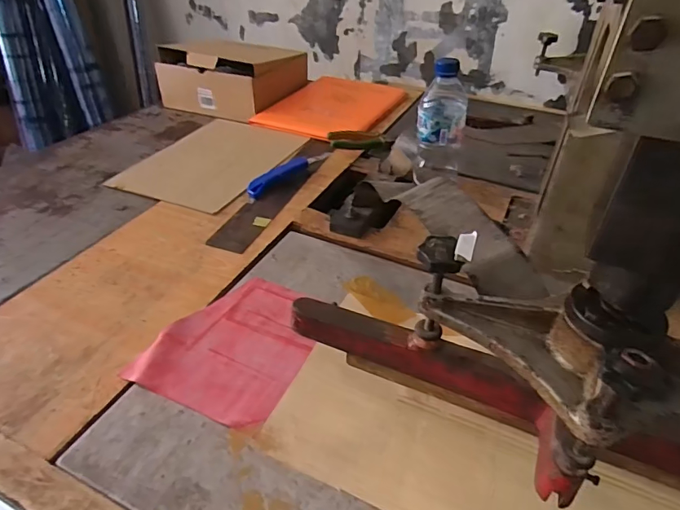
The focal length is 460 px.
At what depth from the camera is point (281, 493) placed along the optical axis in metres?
0.385

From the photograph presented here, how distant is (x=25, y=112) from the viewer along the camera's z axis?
190.9 cm

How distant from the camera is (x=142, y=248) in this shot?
2.126 ft

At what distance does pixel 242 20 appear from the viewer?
6.428ft

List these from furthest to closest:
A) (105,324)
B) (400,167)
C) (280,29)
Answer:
(280,29), (400,167), (105,324)

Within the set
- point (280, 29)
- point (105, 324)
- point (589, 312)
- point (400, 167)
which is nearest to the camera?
point (589, 312)

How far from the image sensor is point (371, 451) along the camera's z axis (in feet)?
1.381

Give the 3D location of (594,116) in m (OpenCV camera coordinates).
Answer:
(0.123, -0.067, 0.223)

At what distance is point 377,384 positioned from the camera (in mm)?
475

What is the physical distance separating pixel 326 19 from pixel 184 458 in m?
1.739

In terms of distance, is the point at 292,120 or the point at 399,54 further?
the point at 399,54

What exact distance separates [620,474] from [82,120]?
224.5cm

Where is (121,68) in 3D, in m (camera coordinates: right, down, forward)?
(-1.029, -0.875, 2.170)

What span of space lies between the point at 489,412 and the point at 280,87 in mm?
913

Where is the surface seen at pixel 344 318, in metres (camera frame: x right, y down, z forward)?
(0.004, 0.059, 0.429)

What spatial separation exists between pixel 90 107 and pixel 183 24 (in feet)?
1.857

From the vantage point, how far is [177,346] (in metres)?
0.507

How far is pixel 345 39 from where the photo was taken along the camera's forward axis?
1.780 meters

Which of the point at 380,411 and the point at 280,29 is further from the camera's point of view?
the point at 280,29

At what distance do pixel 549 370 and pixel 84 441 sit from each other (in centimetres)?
39.9

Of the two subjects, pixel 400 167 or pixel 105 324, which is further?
pixel 400 167

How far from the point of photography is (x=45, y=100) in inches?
77.24

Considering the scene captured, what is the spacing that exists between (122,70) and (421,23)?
1425mm
